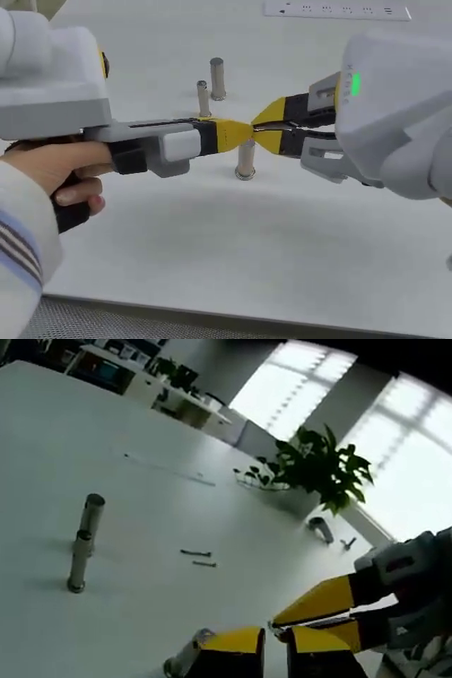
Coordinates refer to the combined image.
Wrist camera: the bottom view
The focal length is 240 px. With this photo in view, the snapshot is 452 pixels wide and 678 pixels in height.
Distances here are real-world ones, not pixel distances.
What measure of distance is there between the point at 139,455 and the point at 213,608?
381 mm

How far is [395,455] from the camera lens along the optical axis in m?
2.05

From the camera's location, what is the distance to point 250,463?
124.1cm

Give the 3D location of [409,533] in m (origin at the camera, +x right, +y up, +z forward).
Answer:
(1.783, -0.233, 1.827)

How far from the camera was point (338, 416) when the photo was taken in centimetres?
256.2

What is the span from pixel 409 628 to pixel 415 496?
2.47 meters

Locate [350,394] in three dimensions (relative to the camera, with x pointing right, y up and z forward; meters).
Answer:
(1.503, 1.483, 2.478)

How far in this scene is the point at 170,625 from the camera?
21.3 cm

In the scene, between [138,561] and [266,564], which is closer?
[138,561]

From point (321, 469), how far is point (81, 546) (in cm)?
83.7

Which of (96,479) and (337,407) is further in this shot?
(337,407)

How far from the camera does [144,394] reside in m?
2.52

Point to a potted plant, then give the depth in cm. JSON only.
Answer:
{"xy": [318, 467], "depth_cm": 83.2}

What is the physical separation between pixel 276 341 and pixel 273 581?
494.5 centimetres

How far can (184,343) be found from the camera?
435.0cm

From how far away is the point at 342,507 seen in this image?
2.877 feet

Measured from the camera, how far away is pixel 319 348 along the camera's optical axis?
10.116ft

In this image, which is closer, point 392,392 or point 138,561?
point 138,561
